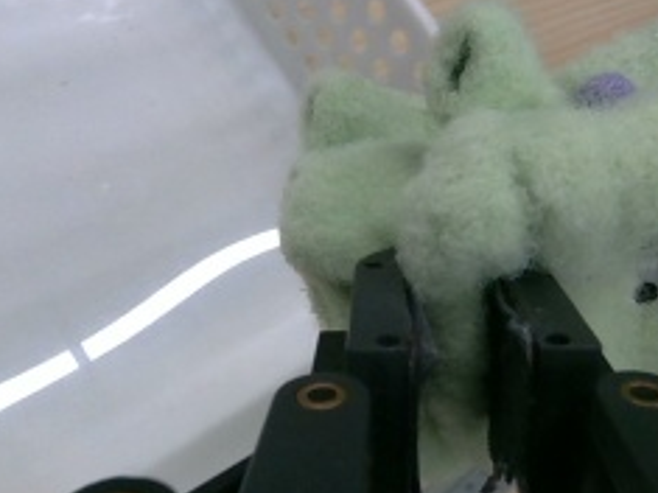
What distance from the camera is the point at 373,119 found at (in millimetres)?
99

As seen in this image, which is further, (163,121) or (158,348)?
(163,121)

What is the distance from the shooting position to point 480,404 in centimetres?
8.6

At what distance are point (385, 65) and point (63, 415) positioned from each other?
0.17 metres

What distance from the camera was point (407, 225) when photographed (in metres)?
0.08

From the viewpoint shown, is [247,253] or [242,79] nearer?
[247,253]

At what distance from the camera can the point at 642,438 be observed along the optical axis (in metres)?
0.05

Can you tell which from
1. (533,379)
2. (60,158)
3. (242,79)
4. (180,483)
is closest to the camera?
(533,379)

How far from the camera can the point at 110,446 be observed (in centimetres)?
19.9

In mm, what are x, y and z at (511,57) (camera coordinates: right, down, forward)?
(26, -27, 83)

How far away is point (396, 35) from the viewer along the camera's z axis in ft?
0.73

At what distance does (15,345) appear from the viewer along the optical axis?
203 millimetres

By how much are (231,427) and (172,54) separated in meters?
0.16

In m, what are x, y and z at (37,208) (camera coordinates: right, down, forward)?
(-0.100, -0.013, 0.223)

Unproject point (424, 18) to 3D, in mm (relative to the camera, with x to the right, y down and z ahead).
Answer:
(34, -80, 211)

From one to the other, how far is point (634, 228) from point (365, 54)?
179mm

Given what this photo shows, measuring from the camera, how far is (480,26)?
0.08 meters

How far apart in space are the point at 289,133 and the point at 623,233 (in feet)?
0.69

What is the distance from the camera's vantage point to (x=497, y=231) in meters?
0.07

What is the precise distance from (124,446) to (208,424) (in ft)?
0.09

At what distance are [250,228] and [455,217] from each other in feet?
0.59

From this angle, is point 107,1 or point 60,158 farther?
point 107,1

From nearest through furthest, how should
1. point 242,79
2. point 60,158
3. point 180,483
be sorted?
point 180,483 < point 60,158 < point 242,79
